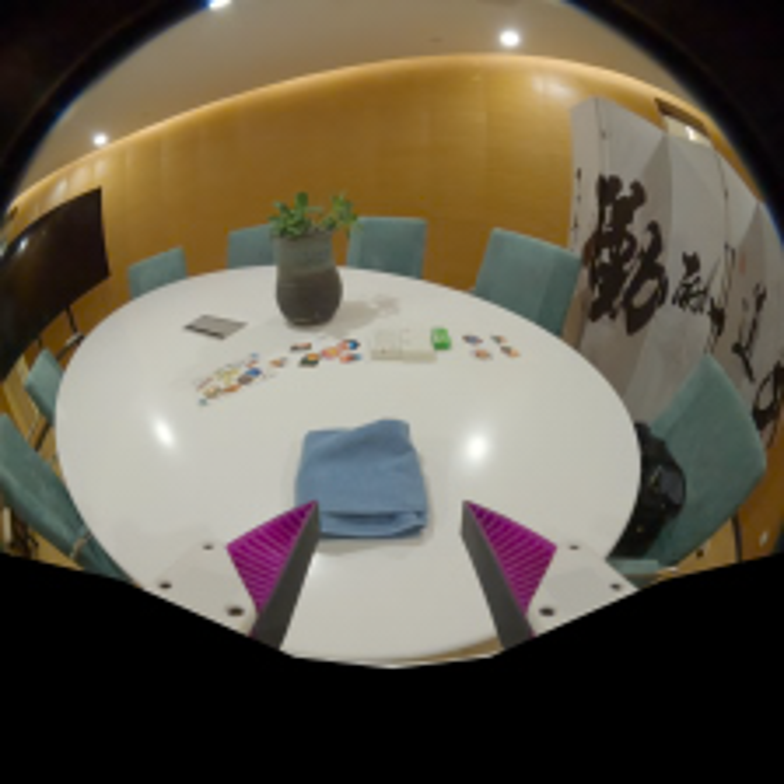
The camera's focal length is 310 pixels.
width (the blue towel) = 17.5 centimetres
the blue towel range from camera = 41.3 centimetres
